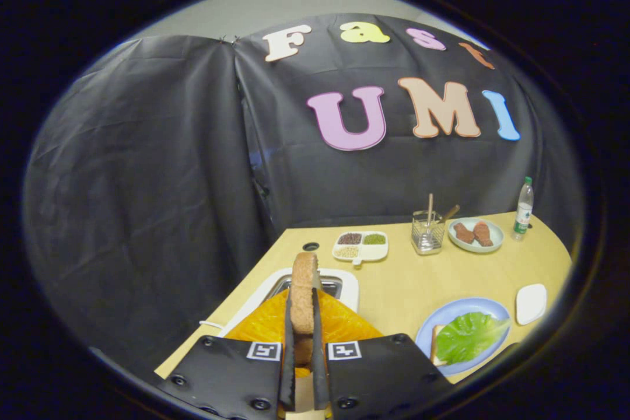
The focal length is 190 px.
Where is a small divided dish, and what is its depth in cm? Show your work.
Pixel: (352, 249)
Edge pixels: (332, 248), (388, 248)
Size in the image = 388 - 332 = 56 px
Physical size ≈ 16.8 cm
Distance = focal length × physical size / size in the image = 190 × 16.8 / 56 = 57.0 cm
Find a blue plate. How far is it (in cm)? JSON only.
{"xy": [450, 308], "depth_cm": 23.3}
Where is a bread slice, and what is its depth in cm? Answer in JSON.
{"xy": [437, 327], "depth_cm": 20.2}
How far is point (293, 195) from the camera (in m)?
0.868
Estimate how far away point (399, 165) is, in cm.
70.3
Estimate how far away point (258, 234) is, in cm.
84.9
